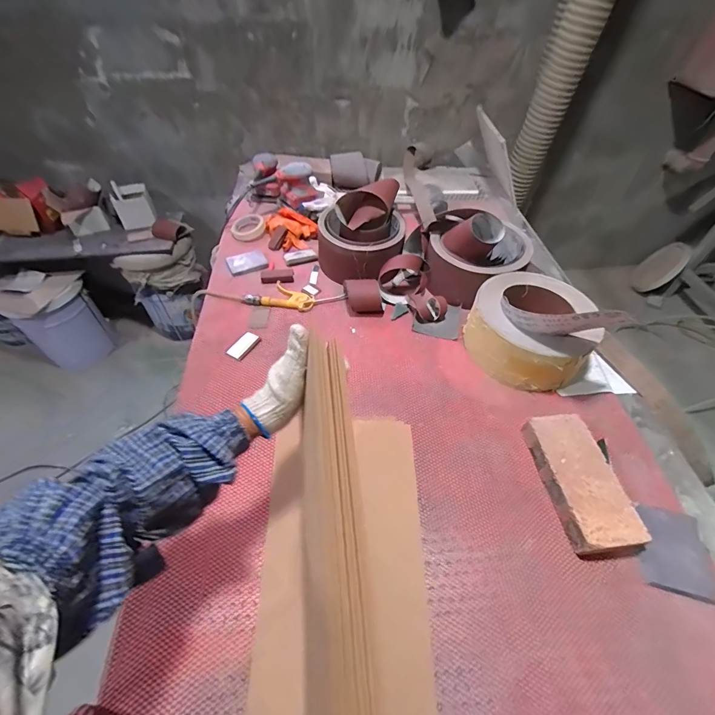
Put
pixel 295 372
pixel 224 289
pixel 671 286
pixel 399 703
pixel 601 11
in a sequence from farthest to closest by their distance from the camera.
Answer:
pixel 671 286
pixel 601 11
pixel 224 289
pixel 399 703
pixel 295 372

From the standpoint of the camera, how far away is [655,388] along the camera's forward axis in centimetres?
76.8

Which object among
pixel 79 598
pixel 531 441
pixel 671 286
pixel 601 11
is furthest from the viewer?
pixel 671 286

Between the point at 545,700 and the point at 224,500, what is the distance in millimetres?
512

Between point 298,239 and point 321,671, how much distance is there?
0.949m

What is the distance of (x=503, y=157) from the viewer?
3.844 ft

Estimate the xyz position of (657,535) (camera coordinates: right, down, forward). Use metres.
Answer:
(0.473, 0.281, 0.590)

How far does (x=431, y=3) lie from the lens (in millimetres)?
1261

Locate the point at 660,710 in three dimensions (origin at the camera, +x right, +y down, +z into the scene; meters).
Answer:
(0.377, 0.438, 0.465)

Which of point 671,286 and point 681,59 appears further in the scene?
point 671,286

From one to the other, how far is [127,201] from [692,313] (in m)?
2.708

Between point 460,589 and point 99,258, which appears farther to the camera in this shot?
point 99,258

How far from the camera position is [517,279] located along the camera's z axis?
2.730ft

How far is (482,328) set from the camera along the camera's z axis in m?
0.758

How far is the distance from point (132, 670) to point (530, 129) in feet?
5.886

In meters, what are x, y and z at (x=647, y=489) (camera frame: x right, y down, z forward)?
(0.512, 0.233, 0.661)

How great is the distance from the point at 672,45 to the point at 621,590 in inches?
75.95

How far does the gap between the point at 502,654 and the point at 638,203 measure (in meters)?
2.210

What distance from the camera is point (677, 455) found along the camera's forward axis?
2.365ft

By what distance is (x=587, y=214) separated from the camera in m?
1.938

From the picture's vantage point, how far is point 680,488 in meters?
0.665

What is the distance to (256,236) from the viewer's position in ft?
3.529

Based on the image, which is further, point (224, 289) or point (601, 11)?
point (601, 11)
